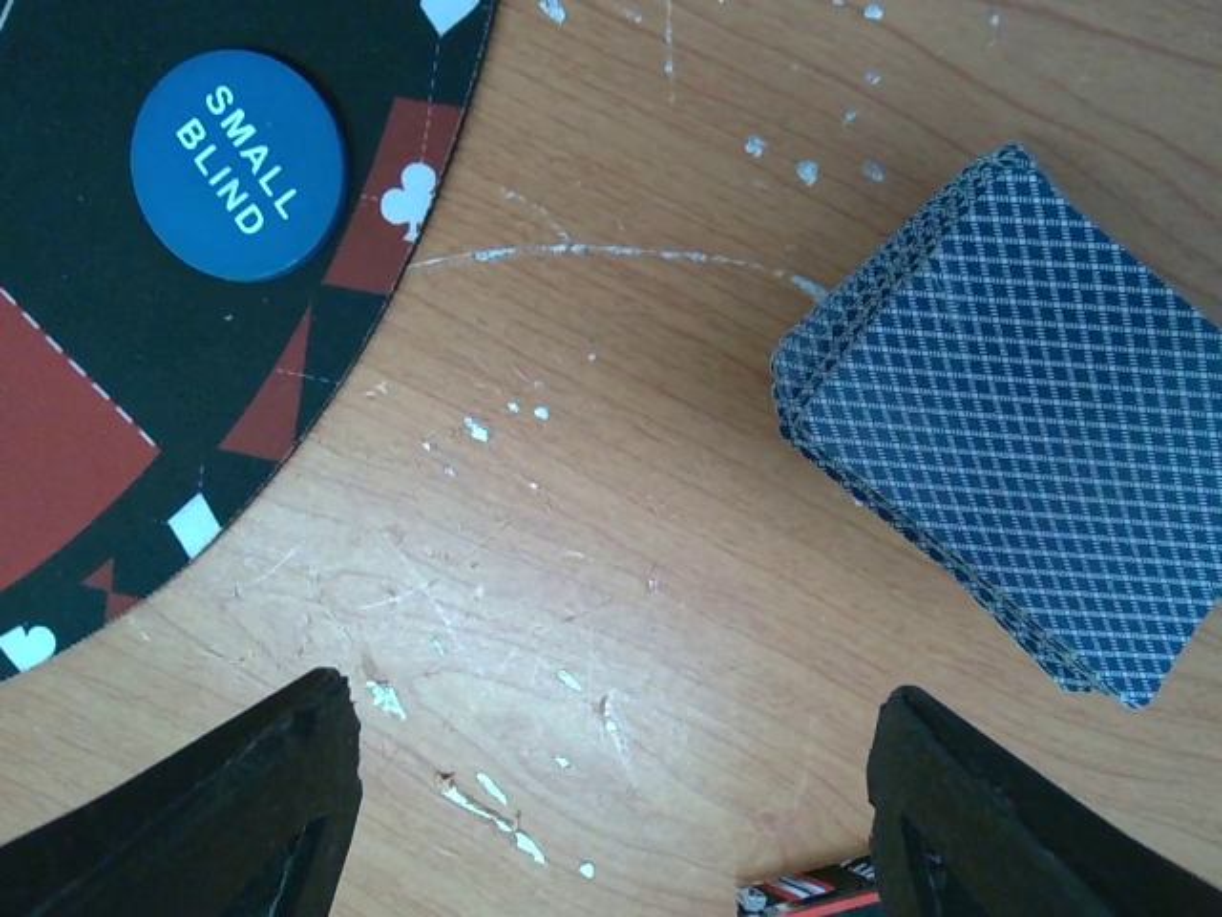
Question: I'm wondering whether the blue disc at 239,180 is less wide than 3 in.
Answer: yes

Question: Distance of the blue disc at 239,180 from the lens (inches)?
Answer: about 6.4 in

